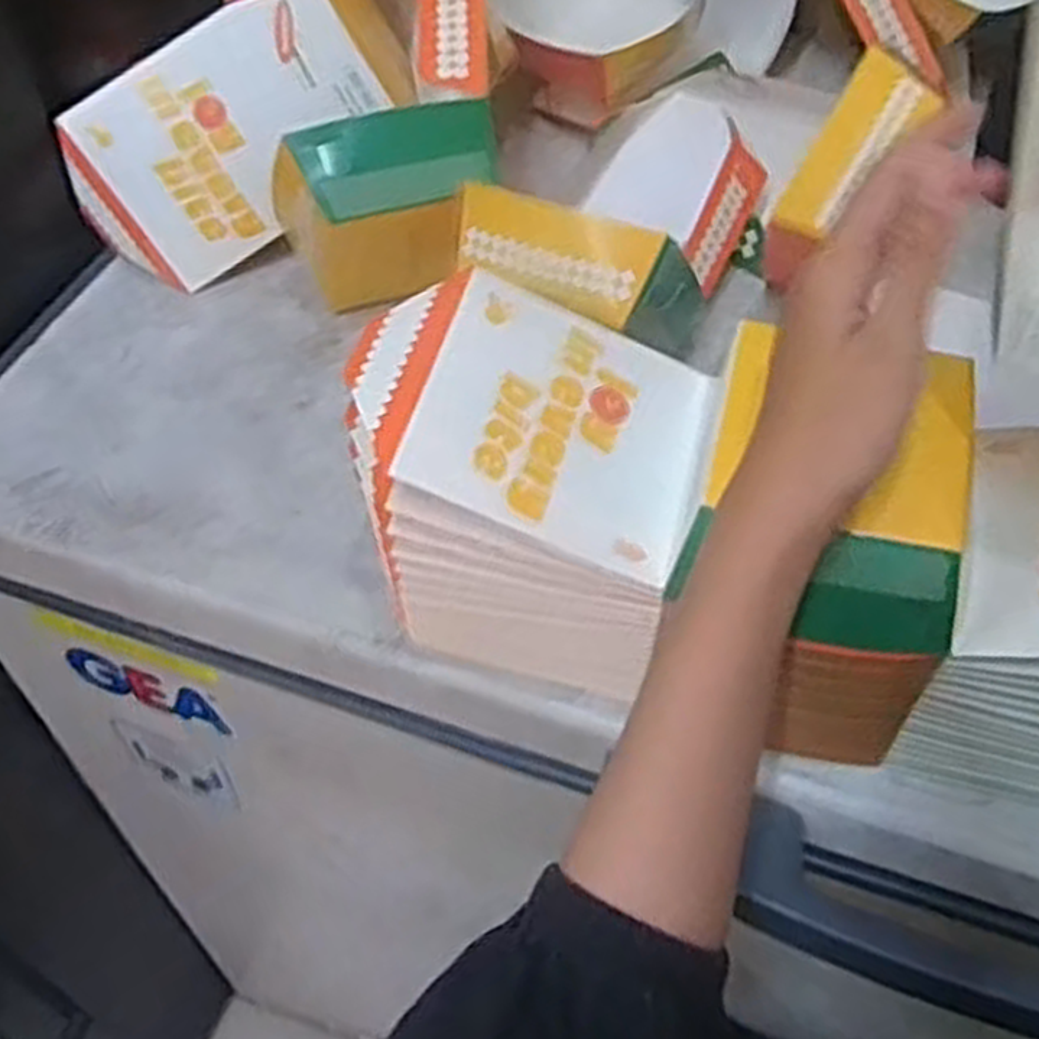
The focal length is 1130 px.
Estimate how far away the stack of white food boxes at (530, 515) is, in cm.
47.6
